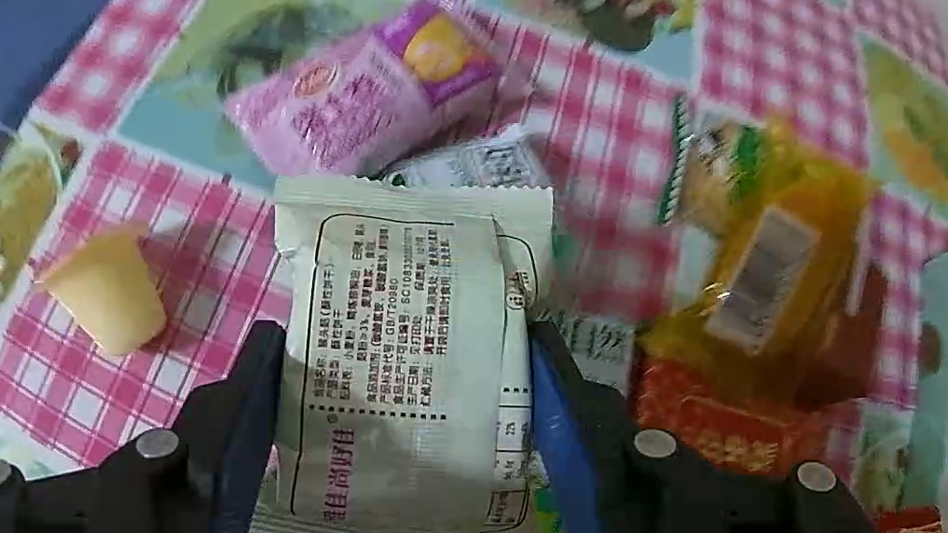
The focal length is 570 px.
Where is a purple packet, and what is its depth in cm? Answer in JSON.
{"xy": [365, 99], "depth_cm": 20.0}
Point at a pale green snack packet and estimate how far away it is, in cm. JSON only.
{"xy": [412, 370], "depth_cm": 10.8}
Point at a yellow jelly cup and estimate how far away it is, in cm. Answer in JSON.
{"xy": [109, 295], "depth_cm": 16.7}
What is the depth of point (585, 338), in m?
0.18
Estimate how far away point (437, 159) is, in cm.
20.0
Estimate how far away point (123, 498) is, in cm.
6.3
